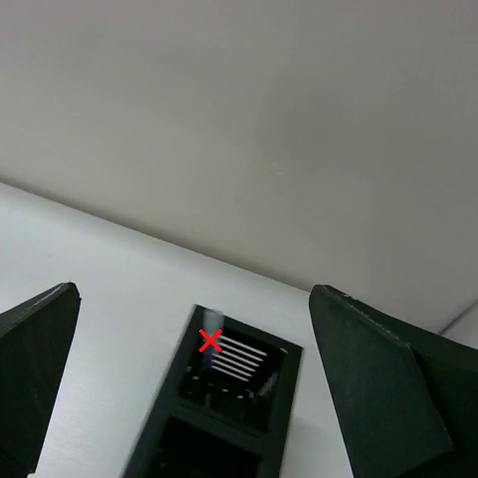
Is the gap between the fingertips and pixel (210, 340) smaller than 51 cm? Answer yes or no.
yes

